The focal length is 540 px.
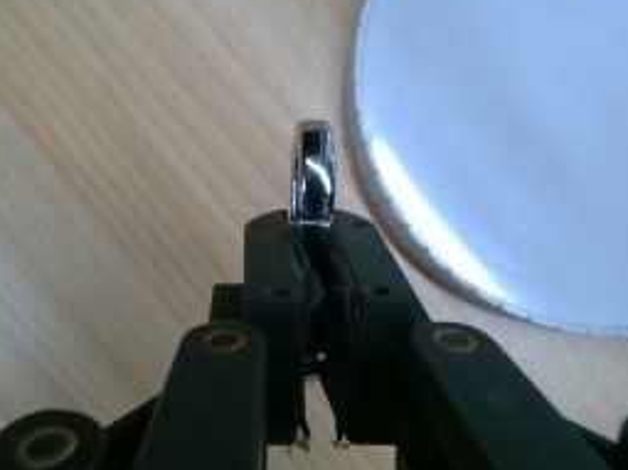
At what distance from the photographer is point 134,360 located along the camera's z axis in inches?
7.04

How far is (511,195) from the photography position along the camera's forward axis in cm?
18.3

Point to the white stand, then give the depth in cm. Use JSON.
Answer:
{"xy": [589, 114], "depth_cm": 18.9}

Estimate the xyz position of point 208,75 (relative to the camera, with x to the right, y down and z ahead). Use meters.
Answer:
(-0.038, -0.057, 0.185)

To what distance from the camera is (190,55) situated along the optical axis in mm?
185

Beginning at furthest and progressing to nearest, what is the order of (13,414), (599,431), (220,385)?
(599,431) > (13,414) > (220,385)

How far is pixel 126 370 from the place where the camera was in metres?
0.179

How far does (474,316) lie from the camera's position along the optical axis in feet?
0.633

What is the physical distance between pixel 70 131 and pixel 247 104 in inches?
2.49

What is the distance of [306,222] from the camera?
0.104 m

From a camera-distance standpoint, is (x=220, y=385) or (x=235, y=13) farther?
(x=235, y=13)

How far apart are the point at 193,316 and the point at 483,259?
0.323 ft

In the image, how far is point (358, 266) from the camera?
9.0 cm

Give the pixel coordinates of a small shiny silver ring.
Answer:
(311, 175)

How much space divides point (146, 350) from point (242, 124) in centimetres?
8.5

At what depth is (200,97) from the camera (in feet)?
0.605

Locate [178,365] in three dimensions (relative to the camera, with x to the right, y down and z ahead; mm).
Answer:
(-17, 17, 67)

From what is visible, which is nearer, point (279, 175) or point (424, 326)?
point (424, 326)
